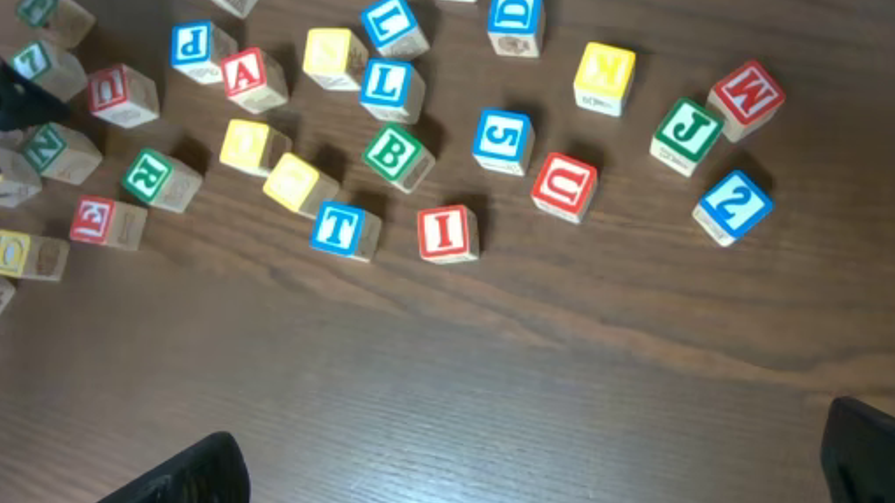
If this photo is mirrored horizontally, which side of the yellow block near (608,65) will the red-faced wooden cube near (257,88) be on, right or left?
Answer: right
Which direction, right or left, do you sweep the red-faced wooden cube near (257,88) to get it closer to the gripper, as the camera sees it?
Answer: right
